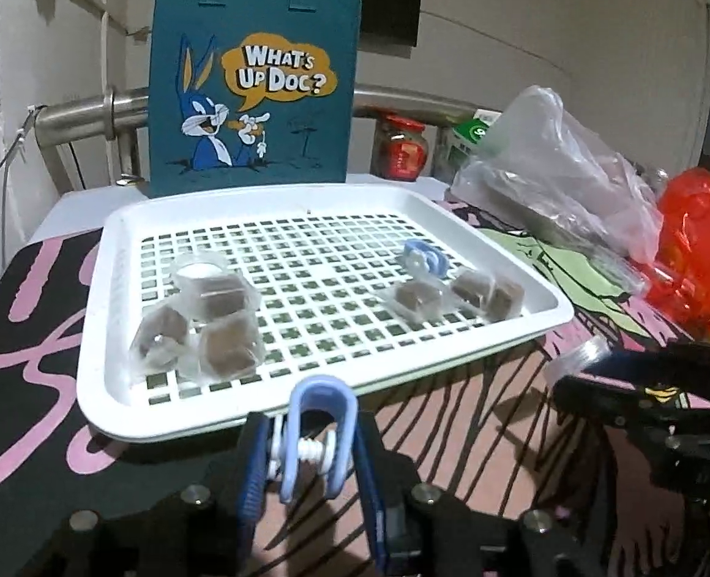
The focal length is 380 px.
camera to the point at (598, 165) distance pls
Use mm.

Depth: 439 mm.

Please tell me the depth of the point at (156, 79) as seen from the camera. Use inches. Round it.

Roughly 13 in.

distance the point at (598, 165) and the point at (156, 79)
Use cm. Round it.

The distance is about 58 cm.

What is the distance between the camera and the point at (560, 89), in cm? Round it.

Looks like 205 cm.

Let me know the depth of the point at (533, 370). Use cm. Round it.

Around 24 cm.

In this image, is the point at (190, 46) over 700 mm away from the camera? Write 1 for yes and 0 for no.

0

